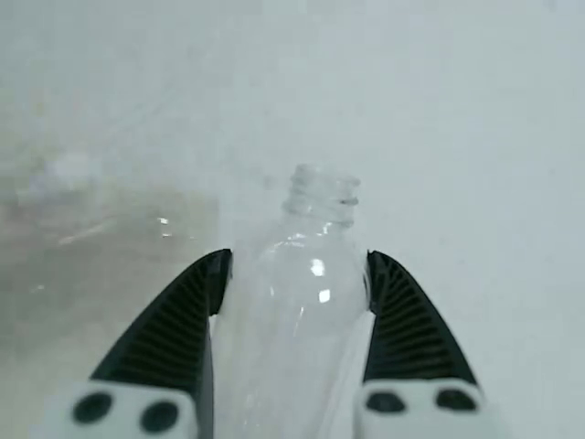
(1) Which one's nearer, pixel (409, 363) or pixel (511, 388)?
Solution: Pixel (409, 363).
(2) Which one's nearer, pixel (525, 245) or pixel (142, 327)?
Solution: Pixel (142, 327).
(3) Which one's nearer, pixel (57, 252) or pixel (433, 54)?
Solution: Pixel (57, 252).
(4) How far is pixel (310, 75) from me, looking through this camera?
Solution: Around 25.5 cm.
